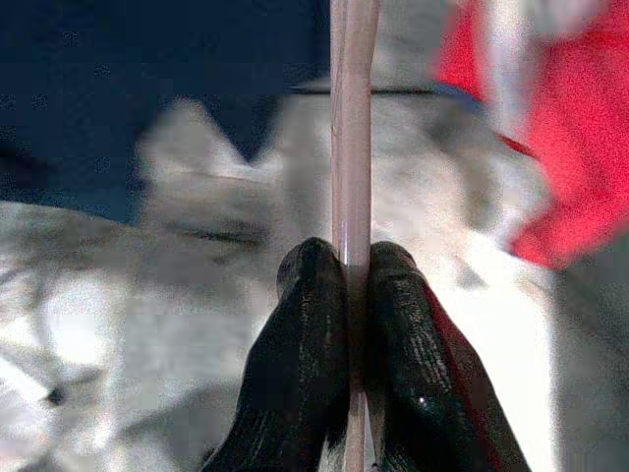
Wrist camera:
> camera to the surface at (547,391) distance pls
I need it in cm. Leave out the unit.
69.7
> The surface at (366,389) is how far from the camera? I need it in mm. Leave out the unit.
74
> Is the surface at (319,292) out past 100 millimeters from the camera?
No
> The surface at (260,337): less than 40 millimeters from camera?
No
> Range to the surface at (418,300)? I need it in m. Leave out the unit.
0.068
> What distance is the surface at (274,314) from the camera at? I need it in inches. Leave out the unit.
2.7
